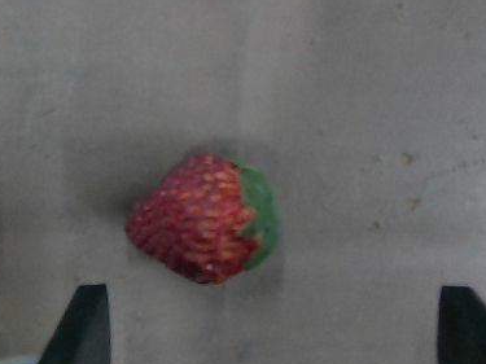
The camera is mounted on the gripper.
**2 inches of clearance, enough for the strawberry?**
Yes

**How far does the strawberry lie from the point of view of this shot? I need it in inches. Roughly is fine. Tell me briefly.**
The depth is 6 inches.

